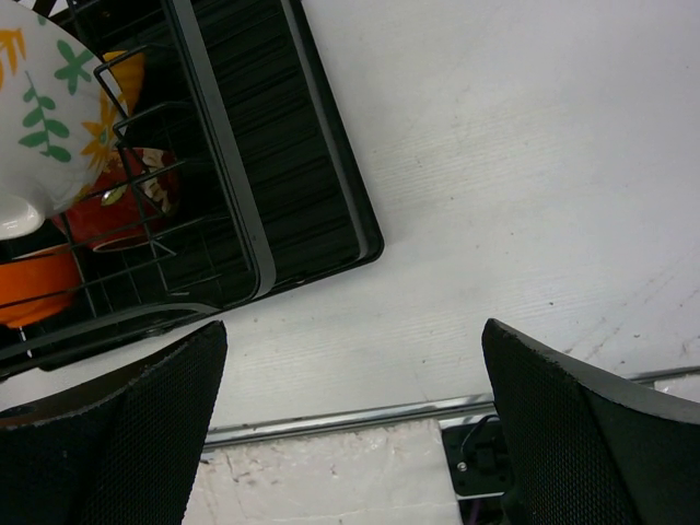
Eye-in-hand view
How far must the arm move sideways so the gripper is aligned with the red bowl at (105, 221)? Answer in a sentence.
Centering the tool tip on the red bowl at (105, 221) calls for a sideways translation of 0.197 meters to the left.
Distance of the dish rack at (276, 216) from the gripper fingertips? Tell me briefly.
Distance from the fingertips to the dish rack: 0.290 meters.
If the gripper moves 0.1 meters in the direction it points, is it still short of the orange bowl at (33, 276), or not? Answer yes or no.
yes
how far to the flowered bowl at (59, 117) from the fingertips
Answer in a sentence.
From the end effector fingertips to the flowered bowl at (59, 117) it is 0.134 meters.
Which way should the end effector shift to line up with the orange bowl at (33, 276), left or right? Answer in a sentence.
The side of the gripper that the orange bowl at (33, 276) is on is the left.
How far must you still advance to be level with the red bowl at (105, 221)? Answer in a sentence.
Moving straight along its axis, the tool tip reaches the level of the red bowl at (105, 221) after 0.160 meters.
